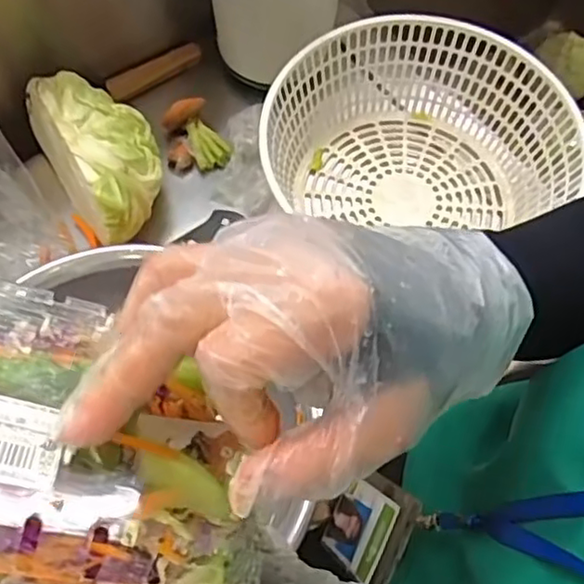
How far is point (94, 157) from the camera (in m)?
0.517
